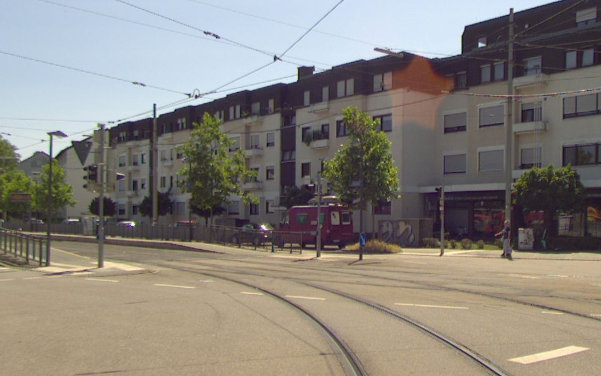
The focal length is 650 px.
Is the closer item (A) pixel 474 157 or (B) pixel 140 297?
(B) pixel 140 297

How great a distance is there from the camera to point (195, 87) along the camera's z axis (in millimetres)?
22179

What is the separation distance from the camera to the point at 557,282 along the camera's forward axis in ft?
51.1

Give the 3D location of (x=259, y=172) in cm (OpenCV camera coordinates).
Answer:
(-295, -107, 4786)

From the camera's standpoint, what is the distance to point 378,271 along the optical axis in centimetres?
1893

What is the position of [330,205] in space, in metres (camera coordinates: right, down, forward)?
(1.70, 0.95, 36.14)

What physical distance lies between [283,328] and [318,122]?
1654 inches

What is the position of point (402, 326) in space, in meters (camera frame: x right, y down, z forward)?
(1.46, 1.91, 9.15)

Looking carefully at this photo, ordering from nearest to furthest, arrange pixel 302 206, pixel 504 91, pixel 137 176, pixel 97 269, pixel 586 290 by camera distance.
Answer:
pixel 586 290 < pixel 97 269 < pixel 302 206 < pixel 504 91 < pixel 137 176

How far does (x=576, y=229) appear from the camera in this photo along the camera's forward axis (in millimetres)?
37523

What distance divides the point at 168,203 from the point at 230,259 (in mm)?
42971

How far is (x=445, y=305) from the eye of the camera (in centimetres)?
1142

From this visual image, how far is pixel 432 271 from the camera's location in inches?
761

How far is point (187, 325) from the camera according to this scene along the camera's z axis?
9.25m

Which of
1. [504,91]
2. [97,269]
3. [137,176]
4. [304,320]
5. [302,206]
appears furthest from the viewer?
[137,176]

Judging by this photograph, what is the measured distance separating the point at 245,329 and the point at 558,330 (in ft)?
14.3

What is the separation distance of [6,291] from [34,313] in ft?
13.1

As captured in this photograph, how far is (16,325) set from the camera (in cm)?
955

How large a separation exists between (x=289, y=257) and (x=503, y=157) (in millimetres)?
20362

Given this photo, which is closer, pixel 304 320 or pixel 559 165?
pixel 304 320

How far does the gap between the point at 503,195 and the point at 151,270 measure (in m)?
26.1

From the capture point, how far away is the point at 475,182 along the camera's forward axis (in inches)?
1574

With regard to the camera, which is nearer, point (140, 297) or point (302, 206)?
point (140, 297)
